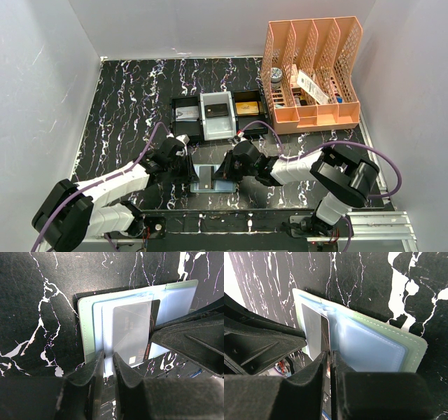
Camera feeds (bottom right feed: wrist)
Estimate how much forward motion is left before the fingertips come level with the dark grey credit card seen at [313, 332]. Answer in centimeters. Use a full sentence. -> The along-axis distance from the fingertips to the dark grey credit card seen at [313, 332] works out to 3.5 centimeters.
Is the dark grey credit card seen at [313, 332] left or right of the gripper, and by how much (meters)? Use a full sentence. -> To line the gripper up with the dark grey credit card seen at [313, 332], it needs to move 0.020 meters to the left.
